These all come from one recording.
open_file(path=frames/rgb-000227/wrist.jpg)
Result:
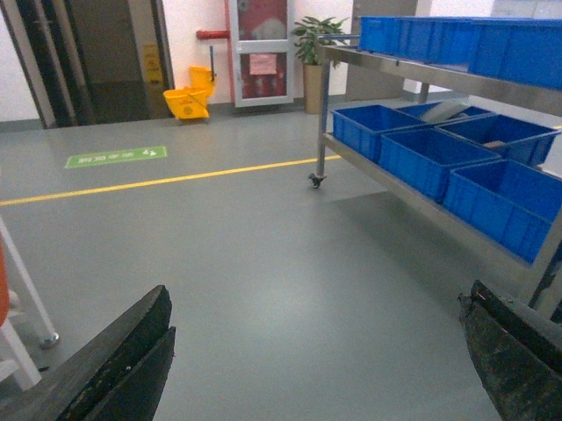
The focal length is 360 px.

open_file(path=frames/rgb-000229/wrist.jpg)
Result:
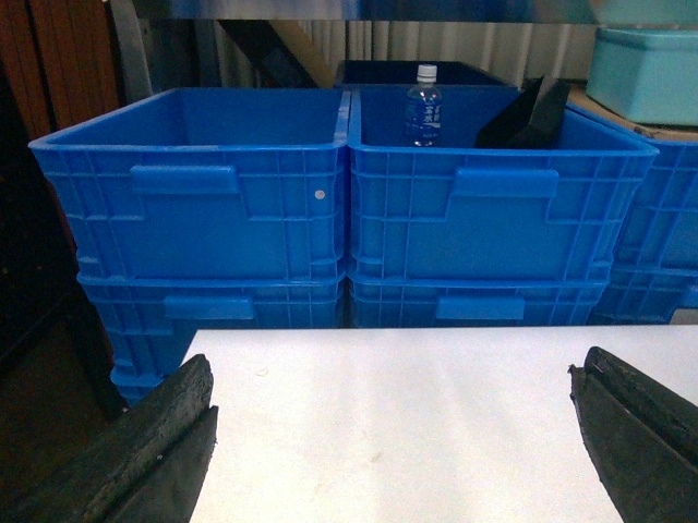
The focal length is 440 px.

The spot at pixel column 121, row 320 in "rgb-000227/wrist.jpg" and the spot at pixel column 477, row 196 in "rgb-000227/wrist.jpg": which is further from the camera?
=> Of the spot at pixel column 121, row 320 in "rgb-000227/wrist.jpg" and the spot at pixel column 477, row 196 in "rgb-000227/wrist.jpg", the more distant from the viewpoint is the spot at pixel column 477, row 196 in "rgb-000227/wrist.jpg".
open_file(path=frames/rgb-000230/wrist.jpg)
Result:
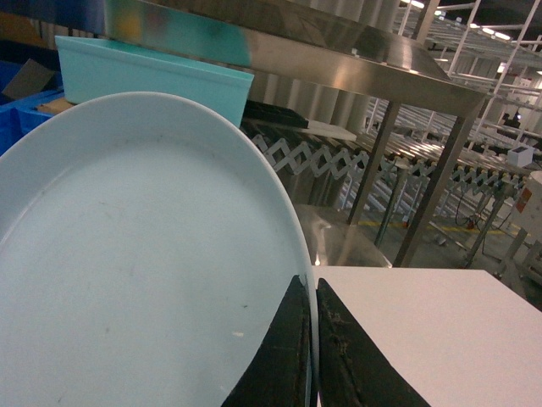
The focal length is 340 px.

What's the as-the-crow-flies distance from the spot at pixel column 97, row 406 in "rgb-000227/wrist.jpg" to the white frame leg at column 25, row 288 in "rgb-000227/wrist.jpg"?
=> The distance from the spot at pixel column 97, row 406 in "rgb-000227/wrist.jpg" to the white frame leg at column 25, row 288 in "rgb-000227/wrist.jpg" is 1384 mm.
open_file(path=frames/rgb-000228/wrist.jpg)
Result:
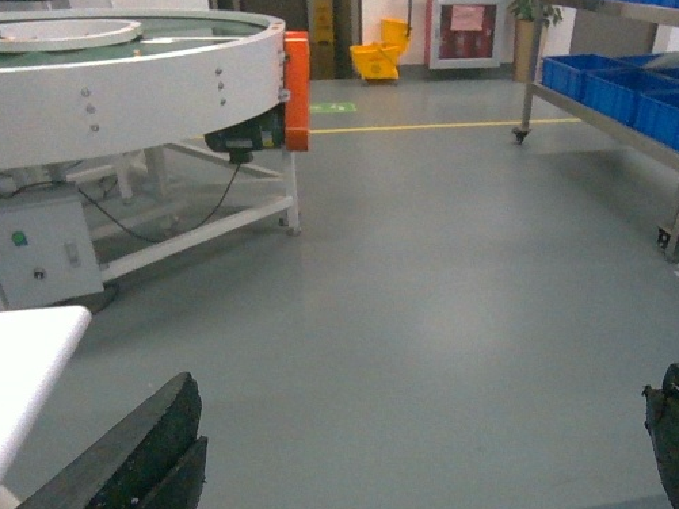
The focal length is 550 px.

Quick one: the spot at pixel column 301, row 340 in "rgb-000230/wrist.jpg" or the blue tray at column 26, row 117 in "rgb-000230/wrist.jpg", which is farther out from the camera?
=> In terms of distance to the camera, between the blue tray at column 26, row 117 in "rgb-000230/wrist.jpg" and the spot at pixel column 301, row 340 in "rgb-000230/wrist.jpg" the larger belongs to the blue tray at column 26, row 117 in "rgb-000230/wrist.jpg".
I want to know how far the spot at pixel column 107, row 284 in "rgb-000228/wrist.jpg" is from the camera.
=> The depth of the spot at pixel column 107, row 284 in "rgb-000228/wrist.jpg" is 2101 mm.
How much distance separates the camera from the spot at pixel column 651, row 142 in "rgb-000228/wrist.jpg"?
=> The camera sees the spot at pixel column 651, row 142 in "rgb-000228/wrist.jpg" at a depth of 2224 mm.
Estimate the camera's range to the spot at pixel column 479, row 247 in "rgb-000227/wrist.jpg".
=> In camera coordinates, the spot at pixel column 479, row 247 in "rgb-000227/wrist.jpg" has a depth of 1226 mm.
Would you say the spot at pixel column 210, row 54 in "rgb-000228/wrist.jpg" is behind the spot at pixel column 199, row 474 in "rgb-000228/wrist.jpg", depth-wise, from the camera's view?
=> yes
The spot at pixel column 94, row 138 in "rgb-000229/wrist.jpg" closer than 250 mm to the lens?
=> no
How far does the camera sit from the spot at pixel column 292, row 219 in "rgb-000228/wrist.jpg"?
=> The distance between the lens and the spot at pixel column 292, row 219 in "rgb-000228/wrist.jpg" is 2404 mm.
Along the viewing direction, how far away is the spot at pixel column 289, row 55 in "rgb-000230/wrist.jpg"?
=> Relative to the camera, the spot at pixel column 289, row 55 in "rgb-000230/wrist.jpg" sits at a depth of 812 mm.
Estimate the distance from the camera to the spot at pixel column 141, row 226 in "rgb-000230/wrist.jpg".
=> The camera is separated from the spot at pixel column 141, row 226 in "rgb-000230/wrist.jpg" by 138 mm.
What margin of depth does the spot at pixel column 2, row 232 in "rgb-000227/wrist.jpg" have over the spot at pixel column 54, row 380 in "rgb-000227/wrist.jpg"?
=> How much farther the spot at pixel column 2, row 232 in "rgb-000227/wrist.jpg" is than the spot at pixel column 54, row 380 in "rgb-000227/wrist.jpg" from the camera: 946 mm.
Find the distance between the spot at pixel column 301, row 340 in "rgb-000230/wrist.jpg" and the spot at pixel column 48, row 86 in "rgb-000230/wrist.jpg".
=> Straight-line distance, the spot at pixel column 301, row 340 in "rgb-000230/wrist.jpg" to the spot at pixel column 48, row 86 in "rgb-000230/wrist.jpg": 762 mm.
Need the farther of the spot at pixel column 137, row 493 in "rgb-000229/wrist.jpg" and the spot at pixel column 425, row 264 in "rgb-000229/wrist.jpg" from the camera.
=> Depth comparison of the spot at pixel column 137, row 493 in "rgb-000229/wrist.jpg" and the spot at pixel column 425, row 264 in "rgb-000229/wrist.jpg": the farther is the spot at pixel column 425, row 264 in "rgb-000229/wrist.jpg".
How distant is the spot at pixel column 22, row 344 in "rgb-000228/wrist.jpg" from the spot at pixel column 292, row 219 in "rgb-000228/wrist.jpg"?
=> The spot at pixel column 22, row 344 in "rgb-000228/wrist.jpg" lies at a distance from the spot at pixel column 292, row 219 in "rgb-000228/wrist.jpg" of about 1882 mm.
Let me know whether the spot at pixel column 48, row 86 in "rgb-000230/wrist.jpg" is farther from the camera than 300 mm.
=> yes
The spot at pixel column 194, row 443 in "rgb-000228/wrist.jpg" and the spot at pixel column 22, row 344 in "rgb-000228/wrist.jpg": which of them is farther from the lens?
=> Ranking the spot at pixel column 194, row 443 in "rgb-000228/wrist.jpg" and the spot at pixel column 22, row 344 in "rgb-000228/wrist.jpg" by depth, the farther comes out as the spot at pixel column 22, row 344 in "rgb-000228/wrist.jpg".
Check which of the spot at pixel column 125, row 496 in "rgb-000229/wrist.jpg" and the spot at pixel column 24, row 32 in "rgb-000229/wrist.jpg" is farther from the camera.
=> In terms of distance to the camera, between the spot at pixel column 125, row 496 in "rgb-000229/wrist.jpg" and the spot at pixel column 24, row 32 in "rgb-000229/wrist.jpg" the larger belongs to the spot at pixel column 24, row 32 in "rgb-000229/wrist.jpg".
